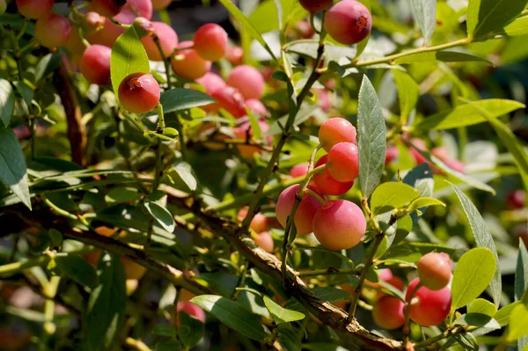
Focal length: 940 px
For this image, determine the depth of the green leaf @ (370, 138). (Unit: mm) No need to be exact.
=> 228 millimetres
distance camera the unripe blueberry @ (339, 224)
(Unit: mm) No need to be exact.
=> 232 millimetres
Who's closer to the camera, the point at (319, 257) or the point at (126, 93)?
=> the point at (126, 93)
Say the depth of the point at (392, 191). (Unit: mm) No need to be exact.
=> 219 millimetres
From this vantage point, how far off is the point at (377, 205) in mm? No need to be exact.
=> 224 millimetres
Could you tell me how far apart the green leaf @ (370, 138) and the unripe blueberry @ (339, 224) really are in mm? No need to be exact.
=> 23 millimetres
